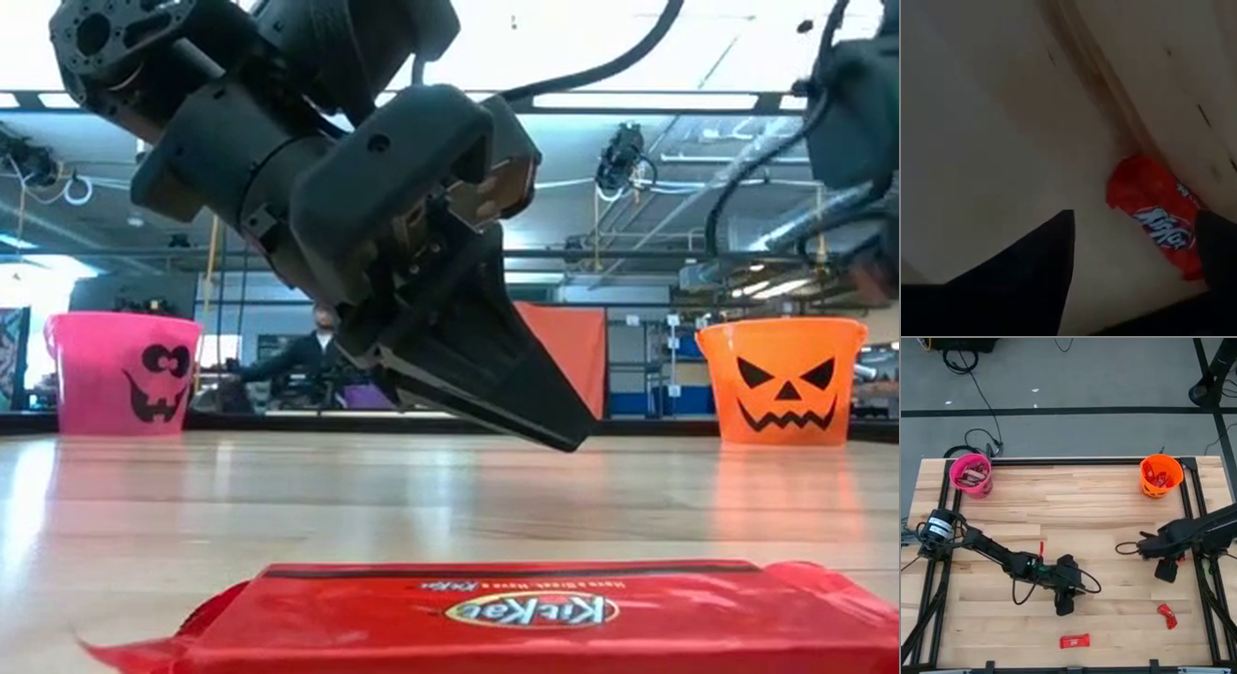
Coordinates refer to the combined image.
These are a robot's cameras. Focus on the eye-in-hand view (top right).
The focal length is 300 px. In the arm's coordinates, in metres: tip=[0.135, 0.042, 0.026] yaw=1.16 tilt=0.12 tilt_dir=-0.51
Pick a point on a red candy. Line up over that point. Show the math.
Red candy: at (1156, 217)
Spot straight below the gripper: (1136, 187)
Gap right in the picture ≈ 0.009 m
Gap up in the picture ≈ -0.016 m
Picture right, in the arm's axes = (cos(yaw), sin(yaw)) = (cos(1.16), sin(1.16)) = (0.399, 0.917)
Picture up, in the arm's axes = (-sin(yaw), cos(yaw)) = (-0.917, 0.399)
Move = gap right · picture right + gap up · picture up = 0.009 · (0.399, 0.917) + (-0.016) · (-0.917, 0.399) = (0.018, 0.002) m
New position = tip + move = (0.135, 0.042) + (0.018, 0.002) = (0.153, 0.044) m
Distance to move = √(0.018² + 0.002²) = 0.018 m
Already lined up (within 0.02 m)? 0.018 < 0.02, so yes
